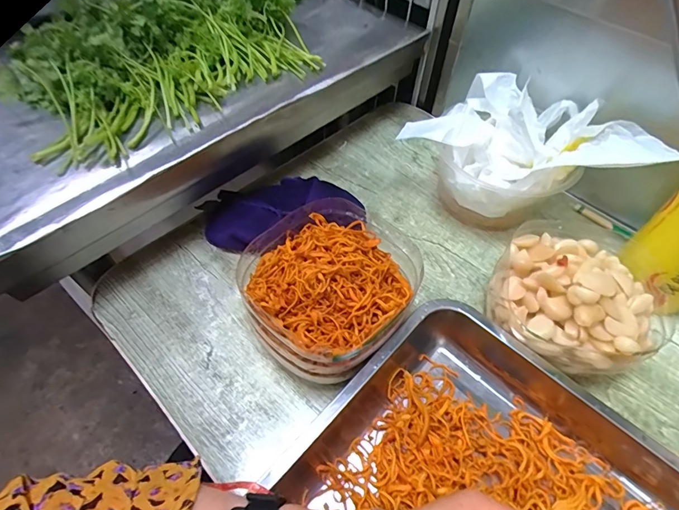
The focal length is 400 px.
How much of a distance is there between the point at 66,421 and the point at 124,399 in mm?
124

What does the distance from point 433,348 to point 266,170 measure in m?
0.31

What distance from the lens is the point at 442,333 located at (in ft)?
1.31

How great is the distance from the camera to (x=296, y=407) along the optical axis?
0.38 m

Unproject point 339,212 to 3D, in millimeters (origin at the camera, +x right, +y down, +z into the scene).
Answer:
(0, -43, 406)

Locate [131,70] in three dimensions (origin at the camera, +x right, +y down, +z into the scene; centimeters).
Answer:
(-21.9, -19.4, 42.5)

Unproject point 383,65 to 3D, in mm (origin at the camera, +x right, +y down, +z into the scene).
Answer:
(59, -254, 544)

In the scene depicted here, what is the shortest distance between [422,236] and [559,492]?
28.8 centimetres

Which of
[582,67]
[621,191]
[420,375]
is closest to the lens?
[420,375]

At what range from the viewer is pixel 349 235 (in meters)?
0.38

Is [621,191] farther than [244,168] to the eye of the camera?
Yes

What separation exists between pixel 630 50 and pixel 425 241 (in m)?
0.31

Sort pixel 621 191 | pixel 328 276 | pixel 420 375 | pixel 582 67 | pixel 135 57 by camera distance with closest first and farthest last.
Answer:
1. pixel 328 276
2. pixel 420 375
3. pixel 135 57
4. pixel 582 67
5. pixel 621 191

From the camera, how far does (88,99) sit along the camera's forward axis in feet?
1.23

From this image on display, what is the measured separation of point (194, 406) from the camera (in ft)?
1.22

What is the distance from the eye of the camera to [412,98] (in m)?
0.66

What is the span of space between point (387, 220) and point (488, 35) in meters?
0.26

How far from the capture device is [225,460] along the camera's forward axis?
1.147 feet

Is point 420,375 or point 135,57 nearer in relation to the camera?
point 420,375

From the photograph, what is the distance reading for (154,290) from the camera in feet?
1.45

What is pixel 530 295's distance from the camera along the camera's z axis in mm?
384

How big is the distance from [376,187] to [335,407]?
0.31 m

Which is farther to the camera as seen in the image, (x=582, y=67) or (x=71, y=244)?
(x=582, y=67)
